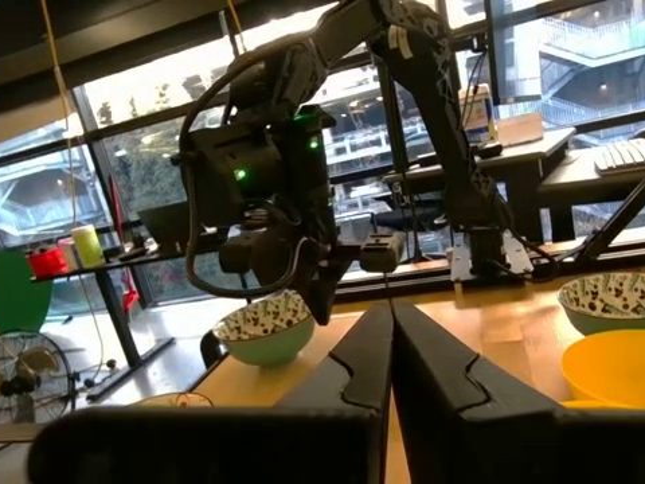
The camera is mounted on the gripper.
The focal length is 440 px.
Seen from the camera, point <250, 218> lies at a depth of 38 centimeters.
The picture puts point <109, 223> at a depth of 348 centimeters.
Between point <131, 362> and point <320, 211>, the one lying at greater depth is point <131, 362>.
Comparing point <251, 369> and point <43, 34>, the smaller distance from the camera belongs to point <251, 369>.
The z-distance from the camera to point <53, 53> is 297 centimeters.
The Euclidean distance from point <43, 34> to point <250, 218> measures 346 centimeters.
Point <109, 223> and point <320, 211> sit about 349 centimeters from each other.
